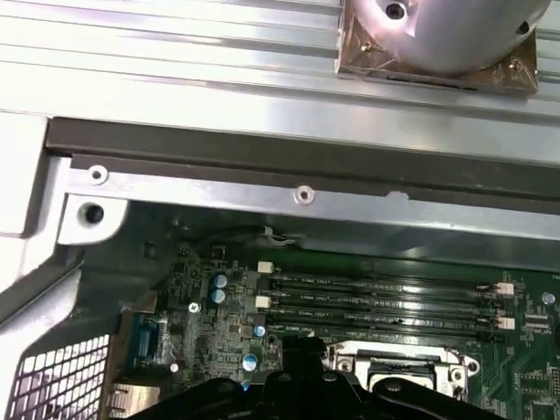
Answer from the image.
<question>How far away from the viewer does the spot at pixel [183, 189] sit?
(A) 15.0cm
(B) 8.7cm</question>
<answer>B</answer>
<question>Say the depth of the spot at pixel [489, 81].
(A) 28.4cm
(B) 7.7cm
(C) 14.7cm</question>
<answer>A</answer>
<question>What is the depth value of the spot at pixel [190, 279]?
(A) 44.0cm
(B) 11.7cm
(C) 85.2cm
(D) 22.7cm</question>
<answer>D</answer>
